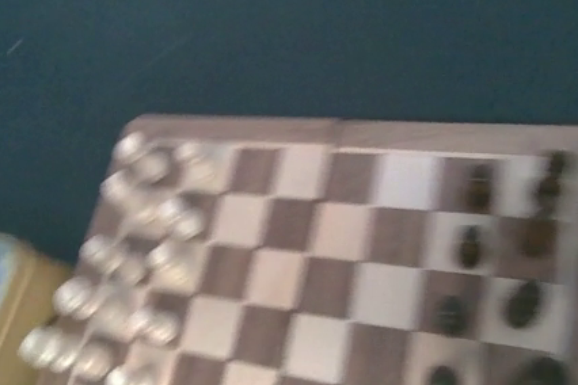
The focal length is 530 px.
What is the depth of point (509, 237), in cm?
24.5
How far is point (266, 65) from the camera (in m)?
0.363
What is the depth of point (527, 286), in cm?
21.7
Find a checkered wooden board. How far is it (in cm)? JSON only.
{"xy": [326, 247], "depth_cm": 27.3}
